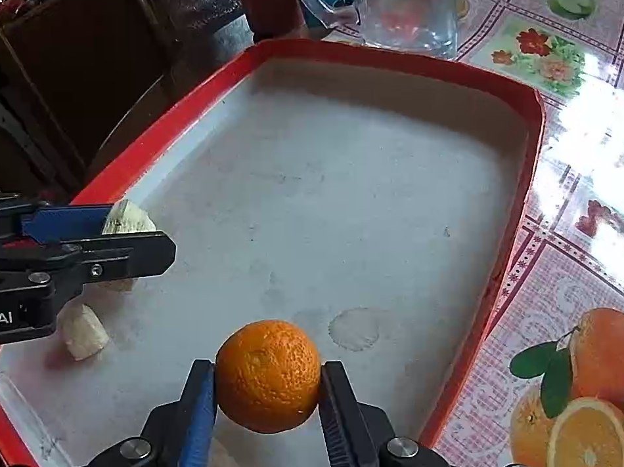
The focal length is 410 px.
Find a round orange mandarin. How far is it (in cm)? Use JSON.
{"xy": [269, 376], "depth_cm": 11.1}
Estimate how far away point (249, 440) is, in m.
0.144
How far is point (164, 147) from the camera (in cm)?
24.5
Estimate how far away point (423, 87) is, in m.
0.225
